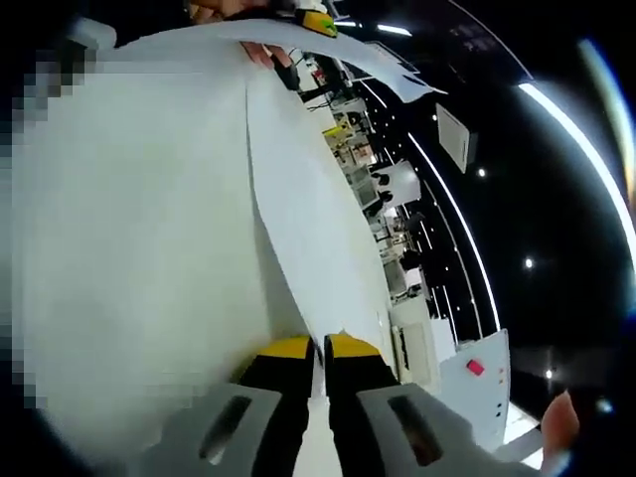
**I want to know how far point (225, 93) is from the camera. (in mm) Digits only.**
124

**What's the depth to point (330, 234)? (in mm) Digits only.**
280

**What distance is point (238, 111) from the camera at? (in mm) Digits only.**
137

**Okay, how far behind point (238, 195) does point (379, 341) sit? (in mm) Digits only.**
268

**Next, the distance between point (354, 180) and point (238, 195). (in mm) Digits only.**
3756

